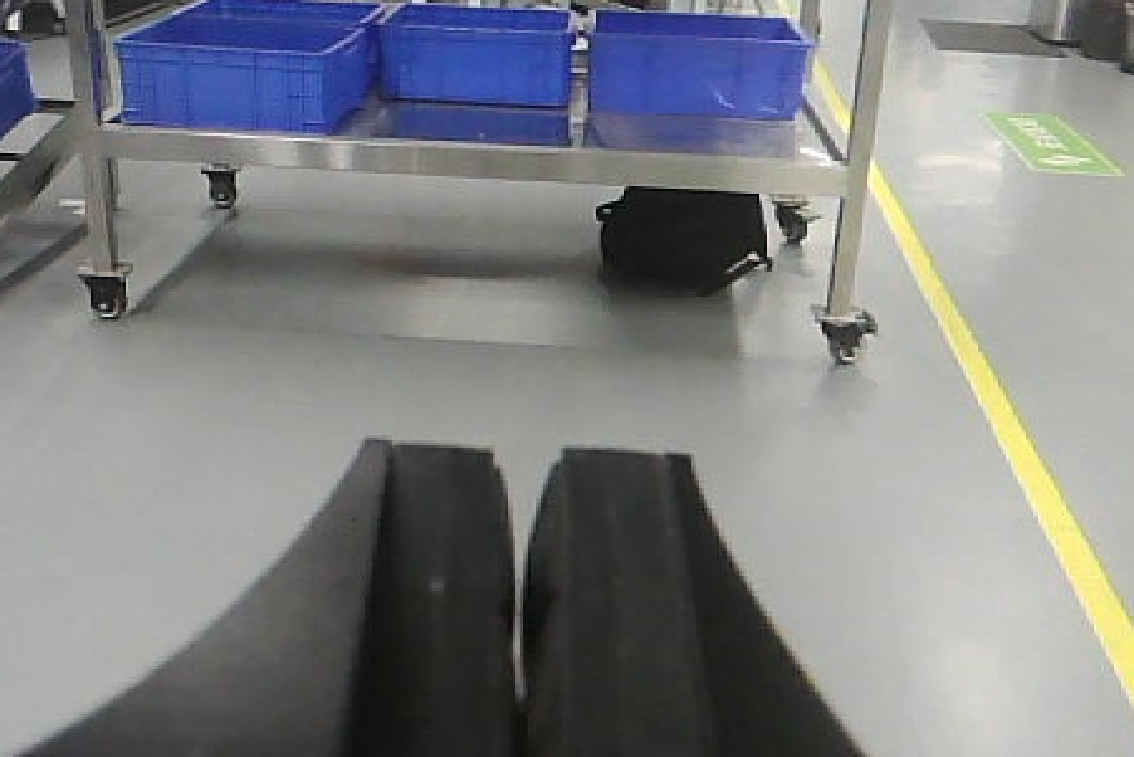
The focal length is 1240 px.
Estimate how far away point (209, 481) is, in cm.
191.0
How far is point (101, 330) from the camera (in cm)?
237.6
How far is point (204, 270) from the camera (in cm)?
269.3
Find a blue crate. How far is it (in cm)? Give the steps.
Pixel: (692, 64)
Edge pixels: (592, 60), (806, 70)
Size in pixels = sqrt((806 - 592)^2 + (70 - 60)^2) = 214 px
Actual size: about 44.1 cm
Distance = focal length * actual size / size in pixels = 1240 * 44.1 / 214 = 255.5 cm
